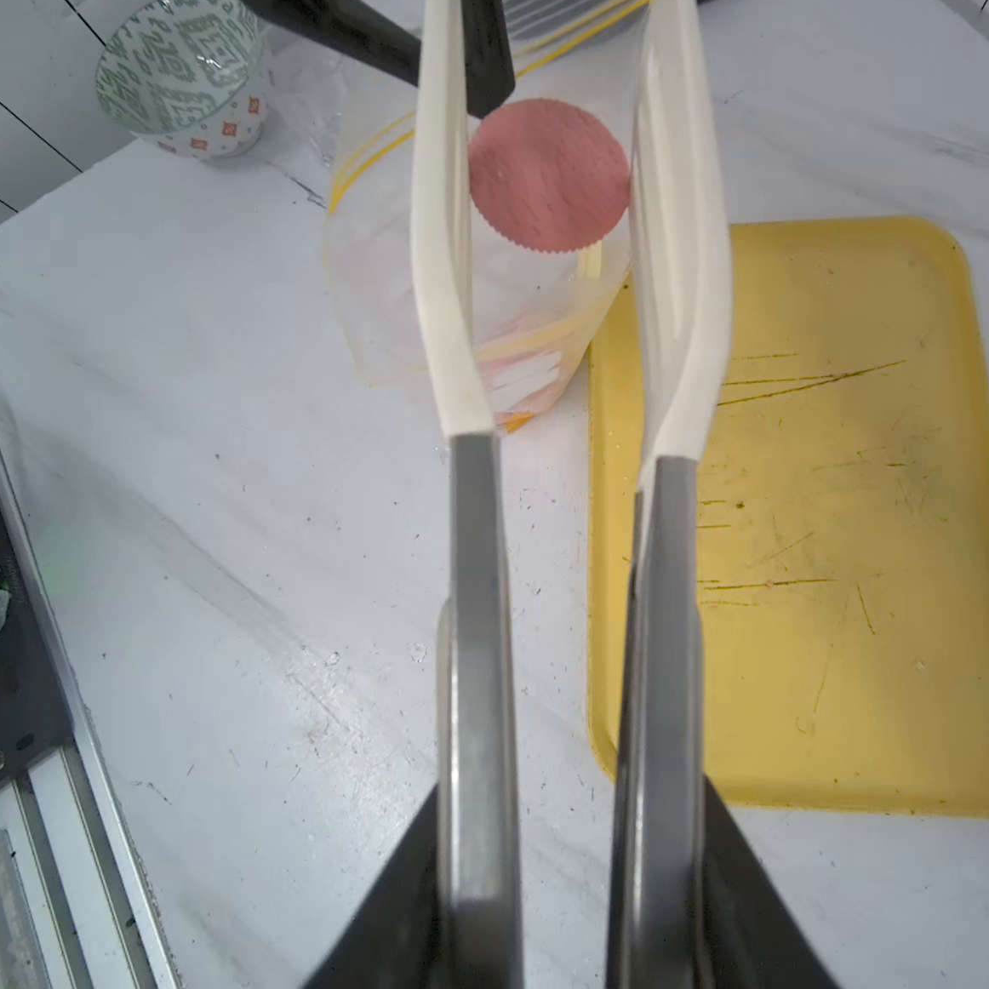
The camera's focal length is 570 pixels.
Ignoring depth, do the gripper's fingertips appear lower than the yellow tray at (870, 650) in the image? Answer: yes
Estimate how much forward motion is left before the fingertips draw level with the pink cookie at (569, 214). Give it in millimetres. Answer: 80 mm
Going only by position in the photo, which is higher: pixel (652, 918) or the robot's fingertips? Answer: the robot's fingertips
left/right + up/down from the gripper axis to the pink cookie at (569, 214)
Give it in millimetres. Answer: 2 mm left / 80 mm up
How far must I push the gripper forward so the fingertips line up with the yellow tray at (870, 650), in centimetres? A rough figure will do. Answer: 17 cm
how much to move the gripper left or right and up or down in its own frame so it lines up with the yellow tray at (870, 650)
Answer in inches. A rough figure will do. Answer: 6 in right / 5 in down
